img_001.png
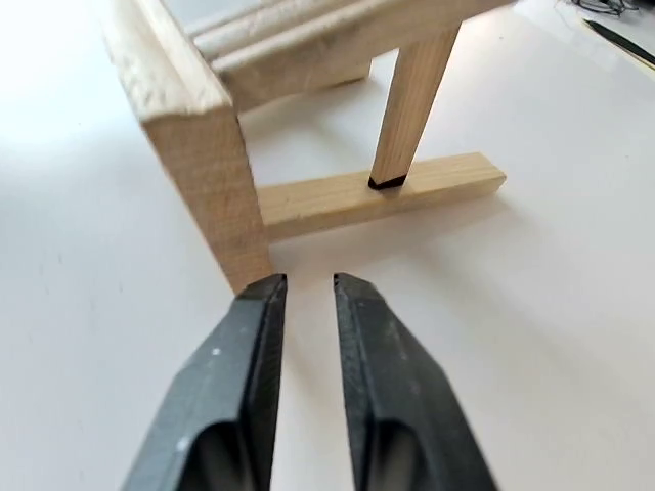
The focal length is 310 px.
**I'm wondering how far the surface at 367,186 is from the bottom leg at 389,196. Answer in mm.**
17 mm

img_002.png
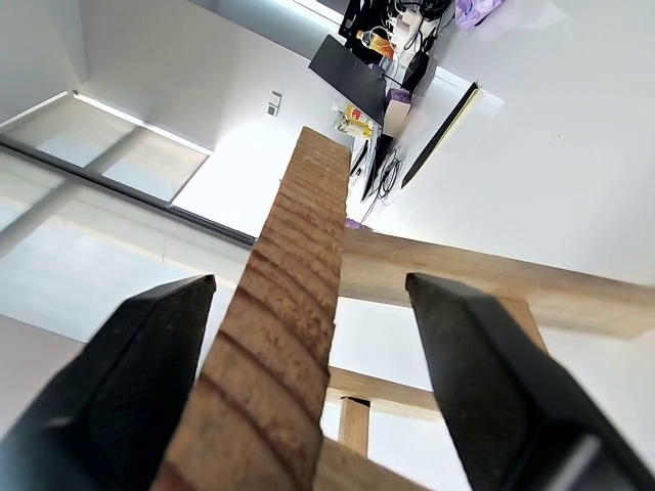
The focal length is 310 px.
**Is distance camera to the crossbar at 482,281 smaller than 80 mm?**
Nope

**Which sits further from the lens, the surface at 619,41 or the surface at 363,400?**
The surface at 619,41

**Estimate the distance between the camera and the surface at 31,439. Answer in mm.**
45 mm

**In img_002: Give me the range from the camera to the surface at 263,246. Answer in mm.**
81 mm

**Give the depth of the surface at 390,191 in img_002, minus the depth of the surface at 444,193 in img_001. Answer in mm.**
499 mm

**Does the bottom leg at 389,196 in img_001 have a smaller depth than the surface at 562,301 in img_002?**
Nope

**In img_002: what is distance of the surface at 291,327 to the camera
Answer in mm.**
68 mm

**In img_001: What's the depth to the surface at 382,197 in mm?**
223 mm

